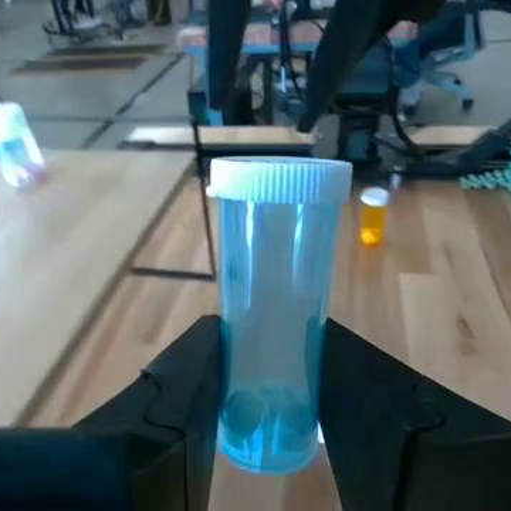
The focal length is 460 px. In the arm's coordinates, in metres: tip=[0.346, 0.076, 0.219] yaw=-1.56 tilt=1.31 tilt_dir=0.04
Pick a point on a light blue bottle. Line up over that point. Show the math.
Light blue bottle: pixel (280, 193)
Where the gripper would land: (274, 339)
Gap right in the image ~ 0.004 m
Gap up in the image ~ -0.002 m
Image right, in the arm's axes = (cos(yaw), sin(yaw)) = (cos(-1.56), sin(-1.56)) = (0.011, -1.000)
Image up, in the arm's axes = (-sin(yaw), cos(yaw)) = (1.000, 0.011)
Move = gap right * image right + gap up * image up = 0.004 * (0.011, -1.000) + (-0.002) * (1.000, 0.011) = (-0.002, -0.004) m
New position = tip + move = (0.346, 0.076) + (-0.002, -0.004) = (0.344, 0.072) m
Distance to move = sqrt((-0.002)**2 + (-0.004)**2) = 0.004 m
Lined up before the move (within 0.02 m)? 0.004 < 0.02, so yes
